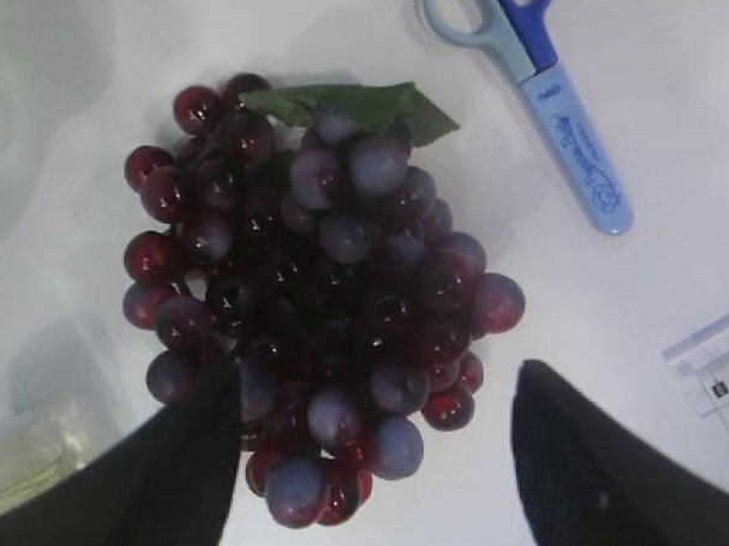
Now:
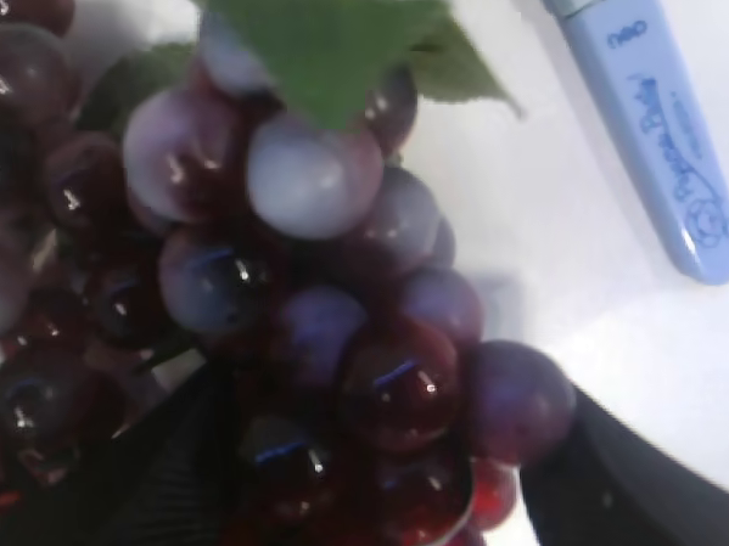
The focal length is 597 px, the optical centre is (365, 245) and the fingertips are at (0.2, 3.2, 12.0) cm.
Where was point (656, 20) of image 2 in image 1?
[566, 84]
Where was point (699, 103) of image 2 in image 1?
[595, 130]
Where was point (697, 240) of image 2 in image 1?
[601, 208]
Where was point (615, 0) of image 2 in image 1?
[541, 75]
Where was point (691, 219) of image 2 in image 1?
[596, 196]
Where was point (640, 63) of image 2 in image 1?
[558, 108]
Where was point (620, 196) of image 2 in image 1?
[555, 186]
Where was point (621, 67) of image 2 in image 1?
[546, 111]
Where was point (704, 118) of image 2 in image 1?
[599, 138]
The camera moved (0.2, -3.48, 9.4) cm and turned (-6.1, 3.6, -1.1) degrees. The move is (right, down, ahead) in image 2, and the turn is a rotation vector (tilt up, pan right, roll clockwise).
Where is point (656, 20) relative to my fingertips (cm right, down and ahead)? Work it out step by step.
Same point in image 1: (566, 84)
Lens distortion: small
With the camera's turn undone = (566, 84) rotated by (6.1, -3.6, 1.1) degrees = (535, 21)
Disparity in x = 535 - 656 = -121 px
Pixels from centre = 535 - 365 = 170 px
Depth = (focal length × move right - pixels from centre × move ahead) / disparity = (597 × 0.2 - 170 × 9.4) / (-121) = (119.4 - 1598) / (-121) = -1478.6 / (-121) = 12.2 cm
Right of the camera = (x - centre x) × depth / focal length = (656 - 365) × 12.2 / 597 = 5.9 cm
Down from the camera = (y - centre y) × depth / focal length = (20 - 245) × 12.2 / 597 = -4.6 cm
Offset = (right, down, depth) - fingertips = (5.9, -4.6, 12.2) - (0.2, 3.2, 12.0) = (5.7, -7.8, 0.2) cm
Between the fingers? no
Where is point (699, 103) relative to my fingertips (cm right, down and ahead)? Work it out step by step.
Same point in image 1: (595, 130)
Lens distortion: small
With the camera's turn undone = (595, 130) rotated by (6.1, -3.6, 1.1) degrees = (561, 70)
Disparity in x = 561 - 699 = -138 px
Pixels from centre = 561 - 365 = 196 px
Depth = (focal length × move right - pixels from centre × move ahead) / disparity = (597 × 0.2 - 196 × 9.4) / (-138) = (119.4 - 1842.4) / (-138) = -1723 / (-138) = 12.5 cm
Right of the camera = (x - centre x) × depth / focal length = (699 - 365) × 12.5 / 597 = 7.0 cm
Down from the camera = (y - centre y) × depth / focal length = (103 - 245) × 12.5 / 597 = -3.0 cm
Offset = (right, down, depth) - fingertips = (7.0, -3.0, 12.5) - (0.2, 3.2, 12.0) = (6.8, -6.2, 0.5) cm
Between the fingers? no
